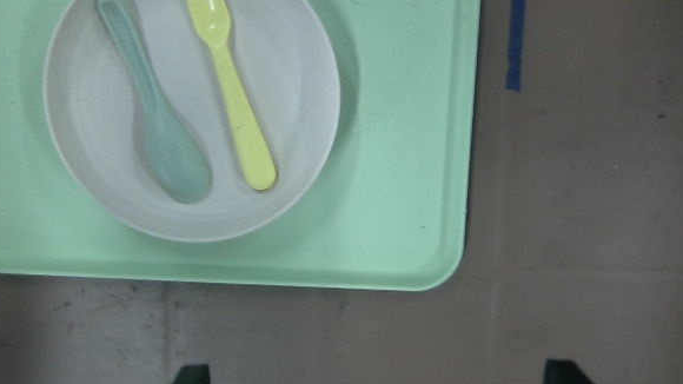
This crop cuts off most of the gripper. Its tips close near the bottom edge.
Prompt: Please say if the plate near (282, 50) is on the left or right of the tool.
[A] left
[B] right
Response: A

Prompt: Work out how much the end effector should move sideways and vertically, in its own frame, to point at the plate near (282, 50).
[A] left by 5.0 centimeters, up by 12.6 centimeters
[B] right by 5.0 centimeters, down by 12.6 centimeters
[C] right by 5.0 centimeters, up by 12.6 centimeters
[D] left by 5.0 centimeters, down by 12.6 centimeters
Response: A

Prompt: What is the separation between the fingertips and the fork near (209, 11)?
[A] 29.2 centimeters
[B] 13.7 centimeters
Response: A

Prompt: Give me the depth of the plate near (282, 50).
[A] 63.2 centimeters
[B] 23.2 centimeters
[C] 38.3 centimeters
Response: C

